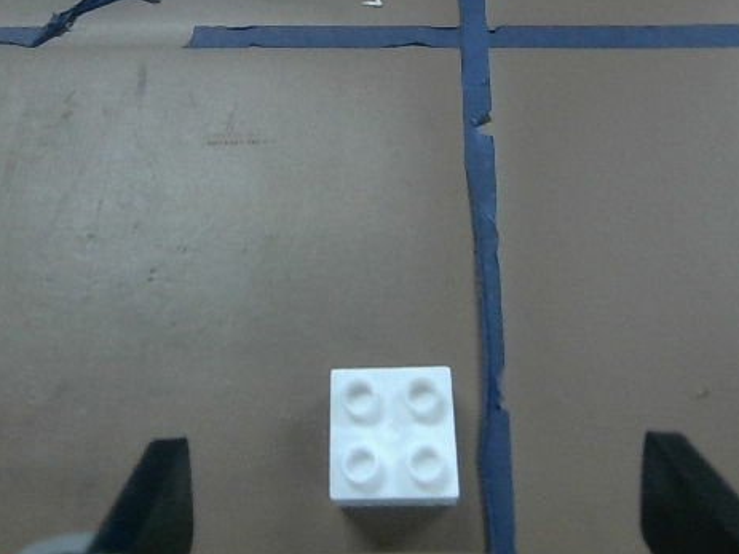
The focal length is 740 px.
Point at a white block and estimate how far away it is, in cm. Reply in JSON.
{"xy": [391, 414], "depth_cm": 18.8}
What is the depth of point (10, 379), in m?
0.220
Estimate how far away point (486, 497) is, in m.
0.199
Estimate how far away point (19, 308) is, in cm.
23.0
